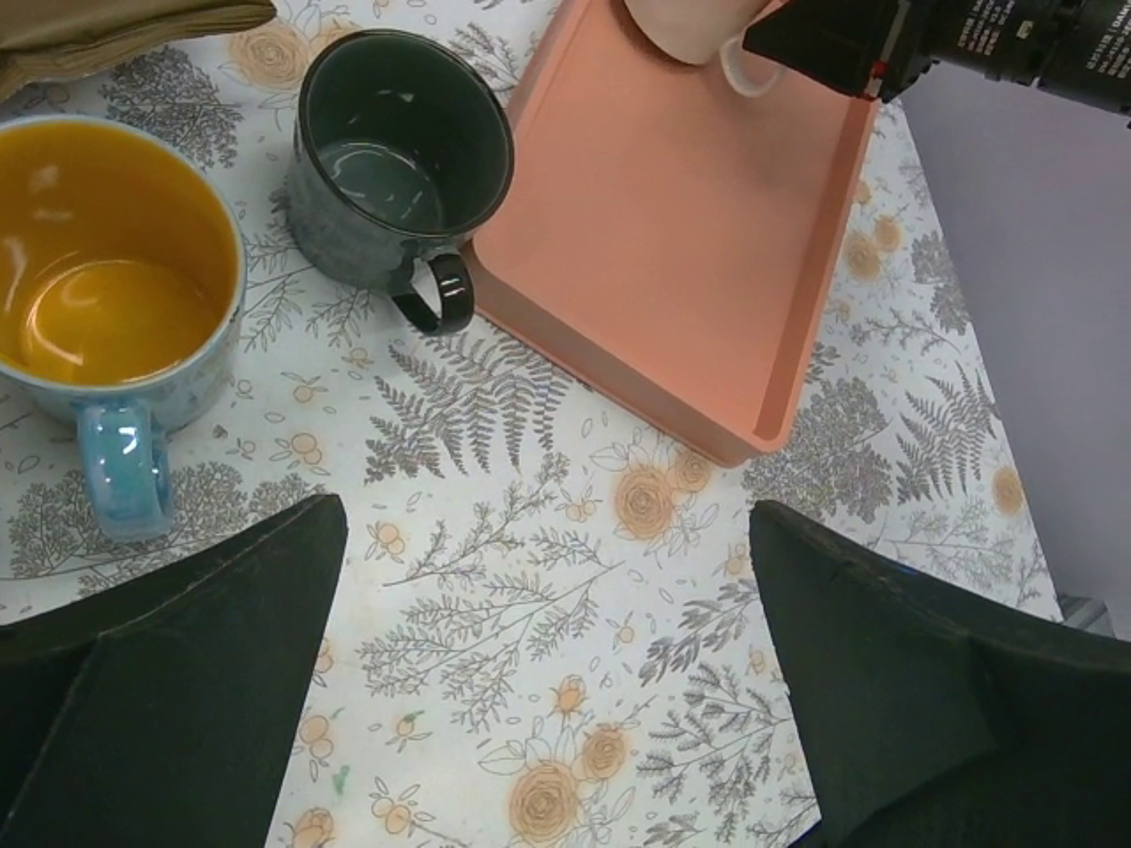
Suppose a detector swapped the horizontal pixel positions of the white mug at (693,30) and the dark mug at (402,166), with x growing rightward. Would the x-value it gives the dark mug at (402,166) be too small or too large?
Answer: too large
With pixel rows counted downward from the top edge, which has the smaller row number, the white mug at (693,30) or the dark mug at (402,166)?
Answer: the white mug
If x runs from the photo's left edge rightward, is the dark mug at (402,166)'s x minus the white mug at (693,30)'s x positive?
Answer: no
